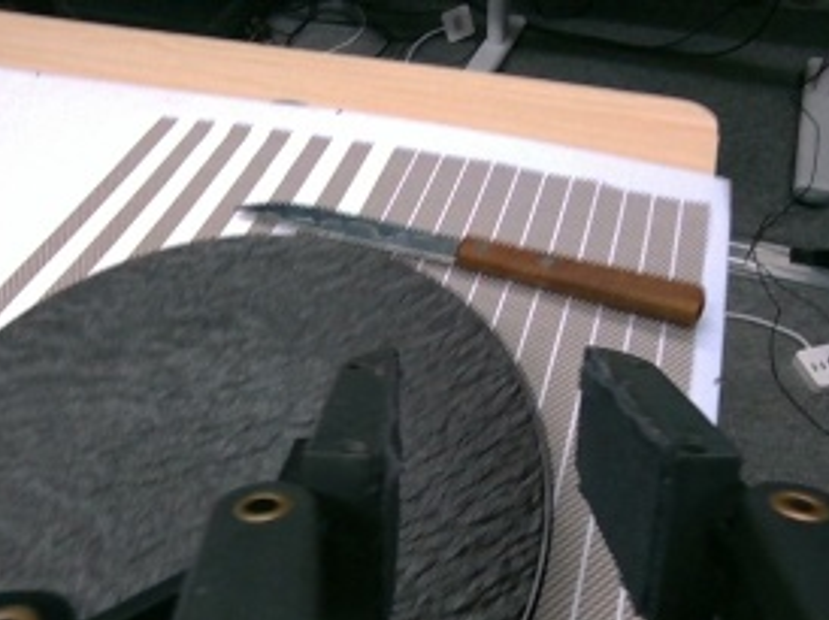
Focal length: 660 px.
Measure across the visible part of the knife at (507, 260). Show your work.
Real size ≈ 19.3 cm
Edges: (273, 202), (702, 308)
Size in the image = √((702 − 273)² + (308 − 202)²) = 442 px
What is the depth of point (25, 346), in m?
0.23
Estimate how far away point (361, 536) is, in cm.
7.0
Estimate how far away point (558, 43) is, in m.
1.64
